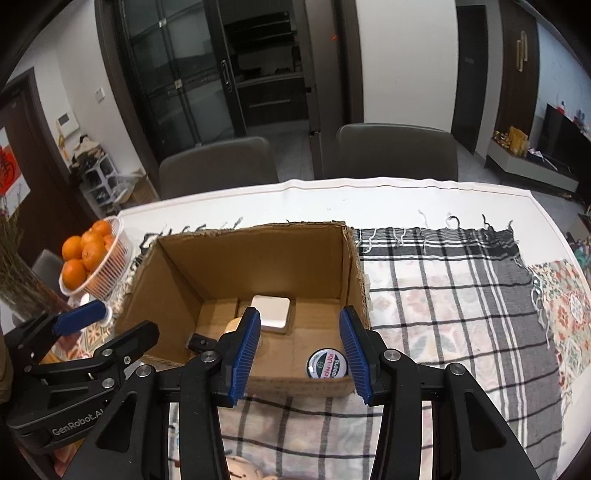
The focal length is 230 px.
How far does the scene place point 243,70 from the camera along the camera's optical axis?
2435mm

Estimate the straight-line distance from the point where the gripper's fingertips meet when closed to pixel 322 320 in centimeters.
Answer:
18.2

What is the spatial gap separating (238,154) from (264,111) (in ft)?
9.119

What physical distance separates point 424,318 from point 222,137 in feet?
5.055

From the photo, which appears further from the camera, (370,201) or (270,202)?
(270,202)

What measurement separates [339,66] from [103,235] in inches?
57.20

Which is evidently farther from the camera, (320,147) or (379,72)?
(320,147)

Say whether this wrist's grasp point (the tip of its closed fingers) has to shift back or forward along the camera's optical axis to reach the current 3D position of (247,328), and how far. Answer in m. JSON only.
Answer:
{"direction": "back", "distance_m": 0.041}

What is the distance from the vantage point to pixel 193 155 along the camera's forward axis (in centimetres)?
54.8

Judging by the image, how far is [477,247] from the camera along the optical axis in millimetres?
348

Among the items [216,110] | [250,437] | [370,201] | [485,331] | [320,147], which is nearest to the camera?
[250,437]

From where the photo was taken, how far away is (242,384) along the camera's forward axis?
0.065m

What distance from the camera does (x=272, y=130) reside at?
8.910 feet

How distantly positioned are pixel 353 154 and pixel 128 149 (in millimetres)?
1644

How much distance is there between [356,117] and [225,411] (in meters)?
1.374

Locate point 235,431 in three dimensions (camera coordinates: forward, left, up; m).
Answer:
(0.219, 0.082, -0.227)

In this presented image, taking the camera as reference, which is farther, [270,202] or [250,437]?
[270,202]

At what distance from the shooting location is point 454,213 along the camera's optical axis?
415mm

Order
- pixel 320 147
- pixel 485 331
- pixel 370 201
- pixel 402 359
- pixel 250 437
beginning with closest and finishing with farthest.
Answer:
pixel 402 359 < pixel 250 437 < pixel 485 331 < pixel 370 201 < pixel 320 147

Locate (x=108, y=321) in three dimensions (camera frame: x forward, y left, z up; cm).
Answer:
(33.6, 39.9, -13.9)

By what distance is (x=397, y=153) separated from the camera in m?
0.527

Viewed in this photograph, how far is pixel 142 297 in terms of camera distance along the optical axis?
0.686 feet

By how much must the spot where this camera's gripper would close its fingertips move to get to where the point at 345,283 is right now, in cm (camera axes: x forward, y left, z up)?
(12.7, -5.2, 0.4)

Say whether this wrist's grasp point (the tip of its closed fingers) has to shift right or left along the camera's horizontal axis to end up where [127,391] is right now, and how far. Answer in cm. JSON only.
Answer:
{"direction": "left", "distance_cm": 5.4}

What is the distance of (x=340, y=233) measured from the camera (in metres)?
0.224

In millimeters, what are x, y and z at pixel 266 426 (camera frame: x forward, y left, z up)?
(222, 41, -215)

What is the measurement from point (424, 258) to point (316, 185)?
29.9 centimetres
